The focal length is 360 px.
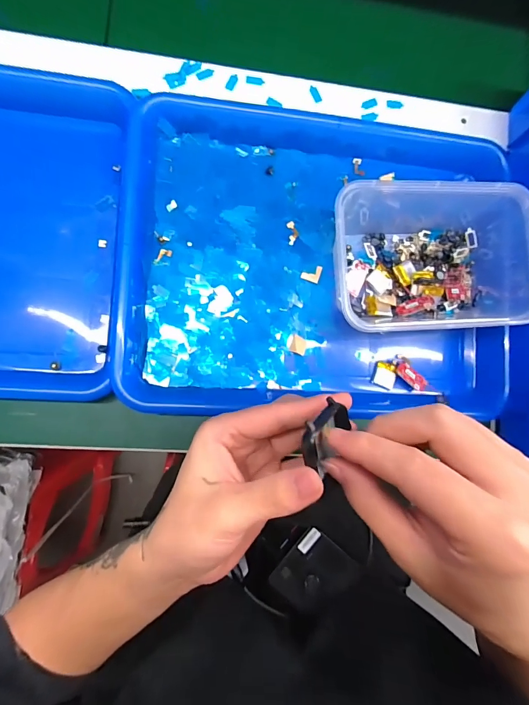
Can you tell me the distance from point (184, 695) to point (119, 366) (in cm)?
24.0

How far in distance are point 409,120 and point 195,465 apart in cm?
36.0

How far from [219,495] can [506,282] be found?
30.0 cm

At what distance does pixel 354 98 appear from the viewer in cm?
33.9

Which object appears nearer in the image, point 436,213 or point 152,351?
point 152,351

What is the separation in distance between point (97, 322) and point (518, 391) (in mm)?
351

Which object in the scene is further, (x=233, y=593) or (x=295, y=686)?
(x=233, y=593)

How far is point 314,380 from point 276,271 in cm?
9.9

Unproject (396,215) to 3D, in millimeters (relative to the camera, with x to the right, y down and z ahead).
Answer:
(121, -125, 332)

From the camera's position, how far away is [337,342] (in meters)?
0.32

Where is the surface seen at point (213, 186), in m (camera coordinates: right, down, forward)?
(-0.043, -0.140, 0.308)

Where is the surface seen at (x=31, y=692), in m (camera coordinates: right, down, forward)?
(-0.162, 0.237, 0.253)

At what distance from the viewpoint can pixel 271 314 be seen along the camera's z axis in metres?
0.31

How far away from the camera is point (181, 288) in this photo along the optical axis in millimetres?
298

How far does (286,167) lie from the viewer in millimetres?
318

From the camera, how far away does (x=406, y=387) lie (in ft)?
1.05

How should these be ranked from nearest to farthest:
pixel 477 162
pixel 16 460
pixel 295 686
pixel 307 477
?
pixel 307 477, pixel 295 686, pixel 477 162, pixel 16 460

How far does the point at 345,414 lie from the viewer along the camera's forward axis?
0.20 meters

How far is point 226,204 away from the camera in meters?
0.31

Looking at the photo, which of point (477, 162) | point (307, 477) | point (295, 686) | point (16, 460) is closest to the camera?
point (307, 477)

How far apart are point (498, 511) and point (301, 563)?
0.28 meters

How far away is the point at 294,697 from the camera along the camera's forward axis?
0.861 ft

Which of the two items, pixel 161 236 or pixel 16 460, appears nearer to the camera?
pixel 161 236
